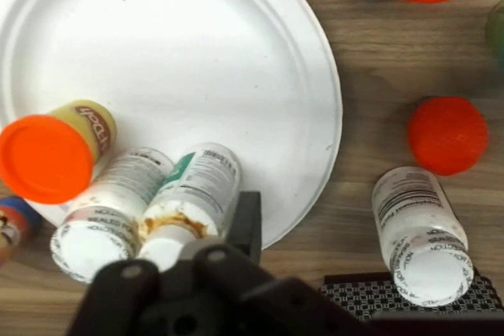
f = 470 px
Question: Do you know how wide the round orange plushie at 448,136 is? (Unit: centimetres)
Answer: roughly 4.4cm

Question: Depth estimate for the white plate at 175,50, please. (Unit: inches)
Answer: Roughly 11.1in from the viewpoint.

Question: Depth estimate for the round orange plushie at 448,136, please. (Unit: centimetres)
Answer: 25.3cm.

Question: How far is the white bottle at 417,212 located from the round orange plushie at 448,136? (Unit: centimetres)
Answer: Roughly 4.4cm.

